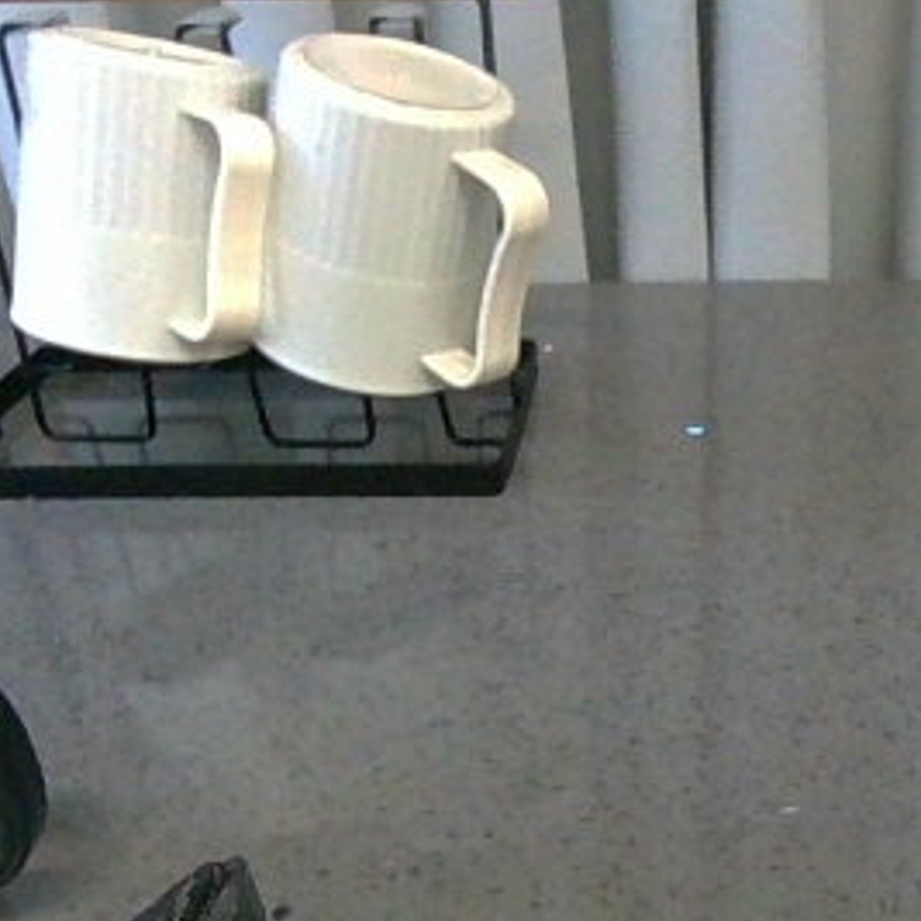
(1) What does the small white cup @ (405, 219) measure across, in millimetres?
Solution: 88 millimetres
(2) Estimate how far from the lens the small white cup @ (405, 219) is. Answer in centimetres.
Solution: 43.3 centimetres
